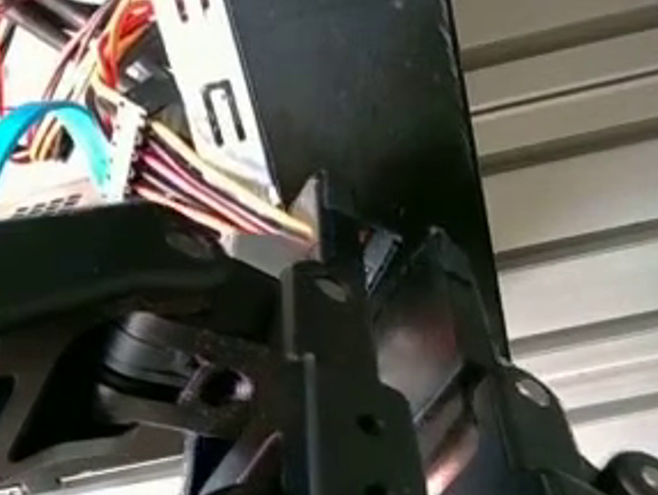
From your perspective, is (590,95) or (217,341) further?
(590,95)

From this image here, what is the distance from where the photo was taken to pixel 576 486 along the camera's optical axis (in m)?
0.100

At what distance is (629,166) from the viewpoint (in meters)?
0.347

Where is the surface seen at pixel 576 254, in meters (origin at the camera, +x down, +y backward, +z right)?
(0.003, -0.362, 0.097)

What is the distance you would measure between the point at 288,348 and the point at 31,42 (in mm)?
237

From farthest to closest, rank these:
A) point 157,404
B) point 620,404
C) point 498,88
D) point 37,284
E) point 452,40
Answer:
1. point 620,404
2. point 498,88
3. point 452,40
4. point 157,404
5. point 37,284

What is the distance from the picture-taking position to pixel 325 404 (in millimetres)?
92

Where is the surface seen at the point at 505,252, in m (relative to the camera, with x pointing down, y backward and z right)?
(0.002, -0.361, 0.069)

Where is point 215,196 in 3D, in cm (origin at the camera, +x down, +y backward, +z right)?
(-0.9, -16.3, -2.0)

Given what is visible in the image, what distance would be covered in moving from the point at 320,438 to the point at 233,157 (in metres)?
0.088

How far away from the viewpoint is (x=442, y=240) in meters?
0.159

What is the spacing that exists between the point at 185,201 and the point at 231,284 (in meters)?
0.052

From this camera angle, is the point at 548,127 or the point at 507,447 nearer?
the point at 507,447

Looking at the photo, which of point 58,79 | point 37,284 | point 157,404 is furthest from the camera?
point 58,79

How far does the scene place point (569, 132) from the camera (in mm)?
342

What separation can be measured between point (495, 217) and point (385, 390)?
26.3 centimetres

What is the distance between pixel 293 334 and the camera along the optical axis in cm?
11.0

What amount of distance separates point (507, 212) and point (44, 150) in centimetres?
17.4

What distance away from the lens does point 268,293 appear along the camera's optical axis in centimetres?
12.3

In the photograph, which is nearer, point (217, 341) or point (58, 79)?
point (217, 341)

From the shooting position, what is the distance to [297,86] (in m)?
0.156

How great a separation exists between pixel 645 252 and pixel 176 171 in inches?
9.85

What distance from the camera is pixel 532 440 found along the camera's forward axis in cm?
11.3
